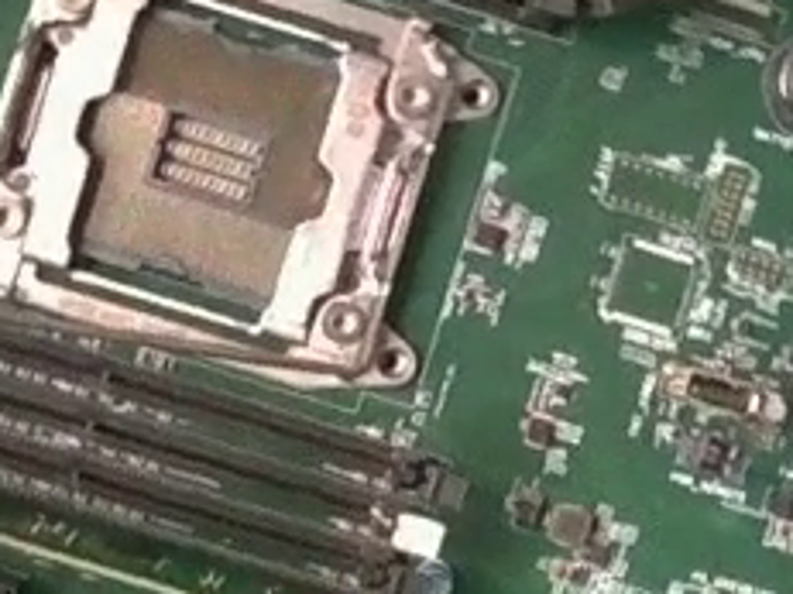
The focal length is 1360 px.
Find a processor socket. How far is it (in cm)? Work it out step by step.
Position in the image: (211, 145)
Edge pixels: (0, 99), (408, 220)
Size in pixels = √((408 - 0)² + (220 - 99)²) = 426 px
Real size ≈ 8.4 cm
Depth = focal length × real size / size in pixels = 1360 × 8.4 / 426 = 26.8 cm
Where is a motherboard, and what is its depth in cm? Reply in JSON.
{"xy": [73, 224], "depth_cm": 26.8}
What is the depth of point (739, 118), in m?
0.273
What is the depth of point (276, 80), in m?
0.269
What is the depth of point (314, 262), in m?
0.268
